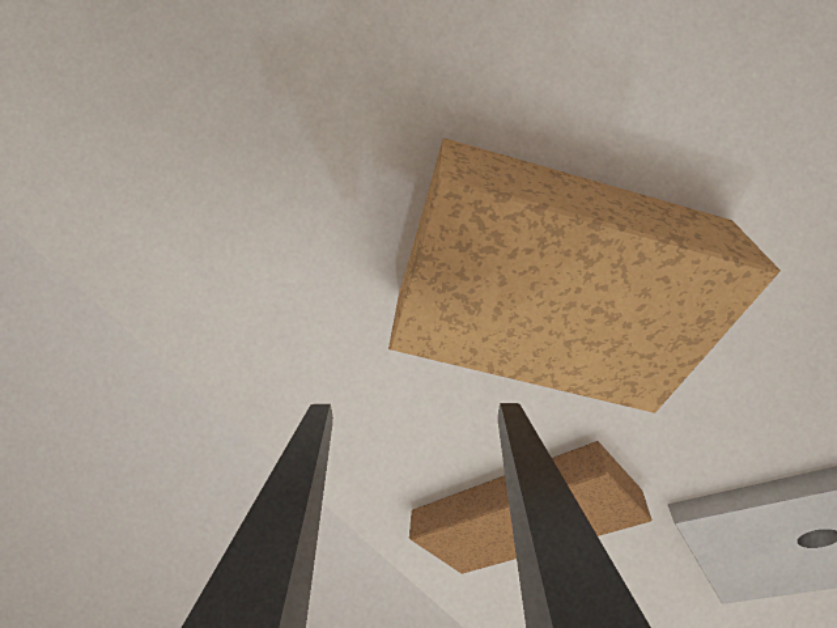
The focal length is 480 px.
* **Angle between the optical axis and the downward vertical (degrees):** 38°
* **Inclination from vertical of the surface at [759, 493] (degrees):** 0°
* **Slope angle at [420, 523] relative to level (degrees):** 90°
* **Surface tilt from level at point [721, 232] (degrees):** 90°
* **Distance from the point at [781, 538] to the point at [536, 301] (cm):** 20.0 cm
